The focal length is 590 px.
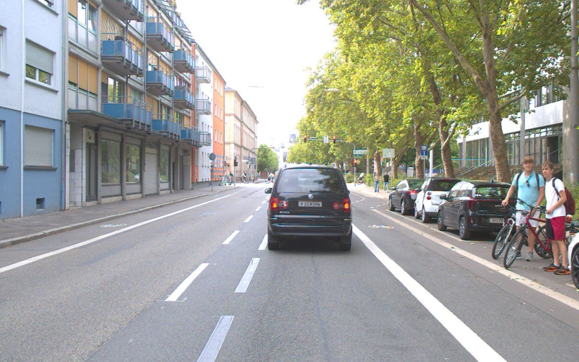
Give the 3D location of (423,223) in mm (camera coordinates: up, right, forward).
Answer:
(-1370, 4506, 19638)

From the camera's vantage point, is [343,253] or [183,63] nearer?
[343,253]

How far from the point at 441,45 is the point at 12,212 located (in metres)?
22.1

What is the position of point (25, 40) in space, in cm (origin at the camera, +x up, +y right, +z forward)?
(447, -878, 1976)

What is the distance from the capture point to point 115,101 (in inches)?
1184

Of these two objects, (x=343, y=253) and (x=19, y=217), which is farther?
(x=19, y=217)

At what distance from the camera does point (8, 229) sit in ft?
52.7

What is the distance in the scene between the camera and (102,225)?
19360mm

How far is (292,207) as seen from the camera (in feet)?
37.1

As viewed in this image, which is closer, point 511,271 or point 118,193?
point 511,271

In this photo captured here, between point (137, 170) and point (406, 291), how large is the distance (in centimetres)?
2945

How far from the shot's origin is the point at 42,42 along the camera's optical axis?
2105 centimetres

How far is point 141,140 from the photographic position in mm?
35201

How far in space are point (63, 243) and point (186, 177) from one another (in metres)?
37.0

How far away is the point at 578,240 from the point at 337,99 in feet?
183

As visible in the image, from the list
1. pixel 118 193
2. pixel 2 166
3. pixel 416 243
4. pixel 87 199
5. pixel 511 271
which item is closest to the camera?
pixel 511 271

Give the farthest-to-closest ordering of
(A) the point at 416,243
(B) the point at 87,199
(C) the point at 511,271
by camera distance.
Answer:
(B) the point at 87,199 > (A) the point at 416,243 > (C) the point at 511,271

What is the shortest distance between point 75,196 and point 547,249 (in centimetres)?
2013

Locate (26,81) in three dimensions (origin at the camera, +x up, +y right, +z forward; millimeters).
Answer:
(3166, -8790, 19845)

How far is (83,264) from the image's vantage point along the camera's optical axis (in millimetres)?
10744

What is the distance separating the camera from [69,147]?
23.5 meters

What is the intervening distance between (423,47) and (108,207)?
56.6ft

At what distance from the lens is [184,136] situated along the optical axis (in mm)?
43600
